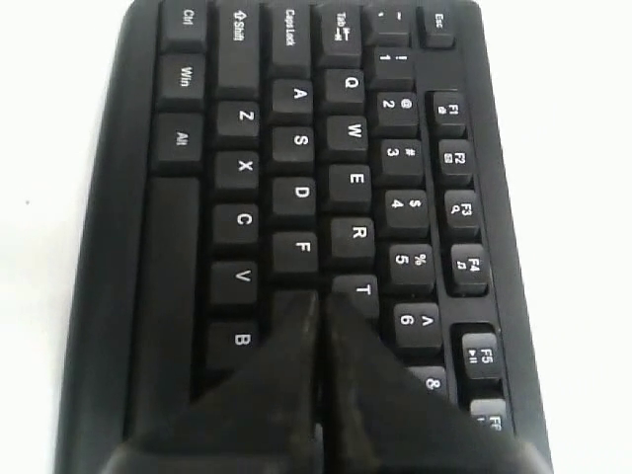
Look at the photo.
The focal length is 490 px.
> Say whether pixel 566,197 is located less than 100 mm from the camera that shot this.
no
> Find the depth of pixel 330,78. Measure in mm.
176 mm
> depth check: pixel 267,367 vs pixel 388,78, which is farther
pixel 388,78
